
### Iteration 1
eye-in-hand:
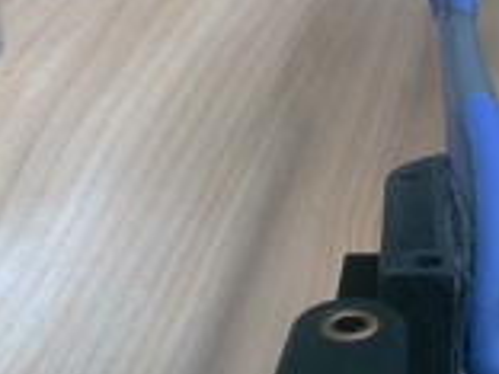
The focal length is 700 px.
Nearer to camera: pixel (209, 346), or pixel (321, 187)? Pixel (209, 346), it seems.
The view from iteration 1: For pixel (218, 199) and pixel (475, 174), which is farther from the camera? Pixel (218, 199) is the more distant one.
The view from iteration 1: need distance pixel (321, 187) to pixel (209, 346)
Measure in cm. 6.6 cm

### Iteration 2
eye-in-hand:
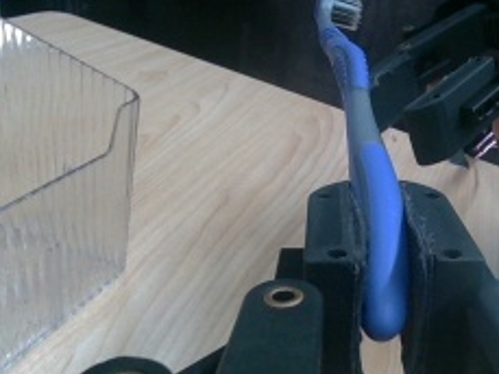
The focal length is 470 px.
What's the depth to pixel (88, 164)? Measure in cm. It's 21.2 cm away.
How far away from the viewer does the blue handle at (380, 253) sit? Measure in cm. 7.3 cm, roughly.
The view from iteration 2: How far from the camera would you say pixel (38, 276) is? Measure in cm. Its depth is about 21.4 cm.
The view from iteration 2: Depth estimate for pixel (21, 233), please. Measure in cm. 19.4 cm.
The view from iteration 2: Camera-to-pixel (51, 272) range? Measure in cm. Roughly 22.1 cm from the viewpoint.
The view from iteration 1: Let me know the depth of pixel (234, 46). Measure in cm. The depth is 26.8 cm.
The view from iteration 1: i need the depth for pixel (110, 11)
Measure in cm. About 27.3 cm.
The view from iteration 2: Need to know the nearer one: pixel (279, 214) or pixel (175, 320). Pixel (175, 320) is nearer.
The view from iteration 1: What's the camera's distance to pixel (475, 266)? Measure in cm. About 8.2 cm from the camera.
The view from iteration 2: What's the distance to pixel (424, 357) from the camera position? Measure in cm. I'd say 7.2 cm.
